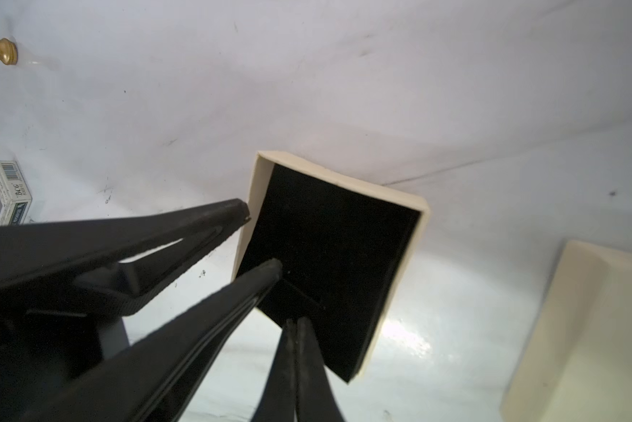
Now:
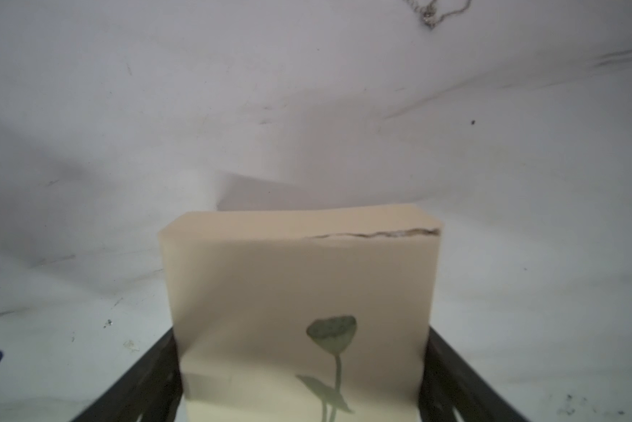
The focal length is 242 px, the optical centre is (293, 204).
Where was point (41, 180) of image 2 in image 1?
[167, 140]
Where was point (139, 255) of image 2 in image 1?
hidden
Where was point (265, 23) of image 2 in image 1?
out of view
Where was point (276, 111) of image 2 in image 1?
[378, 38]
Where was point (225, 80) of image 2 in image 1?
[323, 17]
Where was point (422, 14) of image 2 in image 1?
out of view
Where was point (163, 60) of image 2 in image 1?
[265, 12]
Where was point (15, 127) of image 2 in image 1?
[154, 98]
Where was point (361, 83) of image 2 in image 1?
out of view
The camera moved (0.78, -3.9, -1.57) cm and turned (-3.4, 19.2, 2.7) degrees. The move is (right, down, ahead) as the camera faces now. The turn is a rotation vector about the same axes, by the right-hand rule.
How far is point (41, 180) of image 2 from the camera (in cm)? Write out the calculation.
Same point in image 1: (167, 140)
Lens distortion: small
With the camera's turn undone = (167, 140) rotated by (3.4, -19.2, -2.7) degrees = (27, 113)
Shift in y = 113 - 180 = -67 px
Pixels from centre = 113 - 204 = -91 px
Depth = (focal length * move down - pixels from centre * move ahead) / shift = (242 * (-3.9) - (-91) * (-1.57)) / (-67) = (-943.8 - 142.87) / (-67) = -1086.67 / (-67) = 16.2 cm
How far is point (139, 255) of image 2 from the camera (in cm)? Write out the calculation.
Same point in image 1: hidden, so can't triangulate
Depth ≈ 17.2 cm
